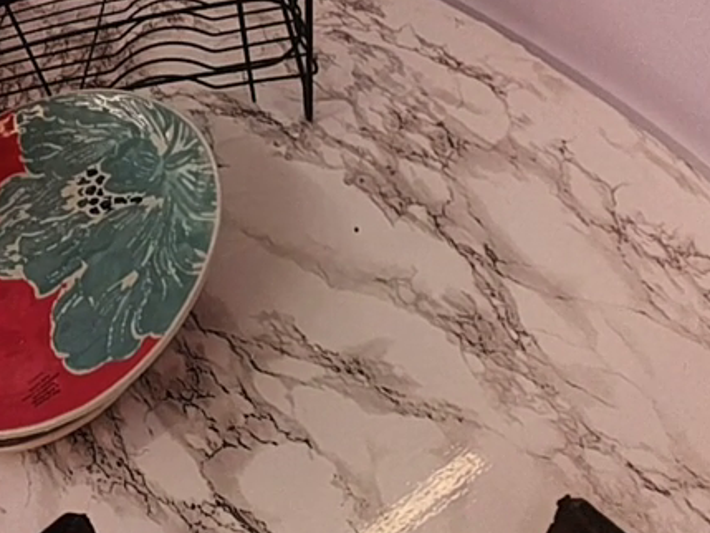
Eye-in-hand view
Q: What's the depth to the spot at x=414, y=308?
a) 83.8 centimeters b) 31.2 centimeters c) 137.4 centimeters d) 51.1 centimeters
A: b)
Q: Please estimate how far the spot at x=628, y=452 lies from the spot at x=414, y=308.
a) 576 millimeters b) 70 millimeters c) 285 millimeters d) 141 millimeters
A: d)
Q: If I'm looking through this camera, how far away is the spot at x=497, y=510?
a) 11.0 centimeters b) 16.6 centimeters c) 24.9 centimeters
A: c)
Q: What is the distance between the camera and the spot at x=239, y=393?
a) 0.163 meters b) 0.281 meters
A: b)
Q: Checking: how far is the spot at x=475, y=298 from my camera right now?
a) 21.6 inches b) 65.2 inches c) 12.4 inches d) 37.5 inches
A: c)
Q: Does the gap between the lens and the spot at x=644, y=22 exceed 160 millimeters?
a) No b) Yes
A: b)
